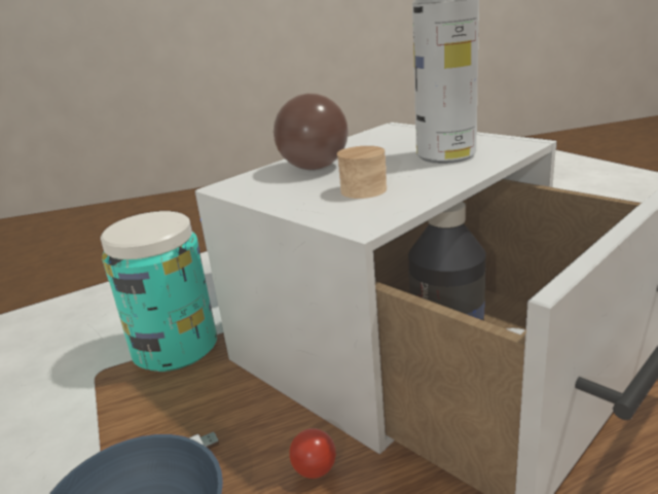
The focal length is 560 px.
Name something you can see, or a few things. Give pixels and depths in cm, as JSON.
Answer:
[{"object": "cylinder", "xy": [362, 171], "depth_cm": 41.9}, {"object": "ball", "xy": [311, 131], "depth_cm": 46.4}, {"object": "jar", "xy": [159, 289], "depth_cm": 50.5}]

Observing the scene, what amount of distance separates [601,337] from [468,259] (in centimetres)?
11.9

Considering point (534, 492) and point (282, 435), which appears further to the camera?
point (282, 435)

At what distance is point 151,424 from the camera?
479 millimetres

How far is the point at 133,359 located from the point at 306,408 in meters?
0.191

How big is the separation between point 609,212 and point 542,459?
245 millimetres

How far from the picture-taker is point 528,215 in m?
0.541

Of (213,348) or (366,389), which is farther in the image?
(213,348)

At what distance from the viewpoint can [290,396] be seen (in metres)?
0.493

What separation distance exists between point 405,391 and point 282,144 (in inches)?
8.93

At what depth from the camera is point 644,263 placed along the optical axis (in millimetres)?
394

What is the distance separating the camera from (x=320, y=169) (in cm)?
50.7

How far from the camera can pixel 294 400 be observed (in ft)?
1.607

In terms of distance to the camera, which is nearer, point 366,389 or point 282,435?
point 366,389

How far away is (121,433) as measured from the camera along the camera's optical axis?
47.2 cm

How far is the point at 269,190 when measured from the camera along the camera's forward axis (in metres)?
0.465

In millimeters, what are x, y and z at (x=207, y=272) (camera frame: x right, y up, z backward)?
(-160, -33, -737)

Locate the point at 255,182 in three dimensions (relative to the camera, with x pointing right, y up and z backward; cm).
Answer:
(-6.4, 5.6, -48.9)
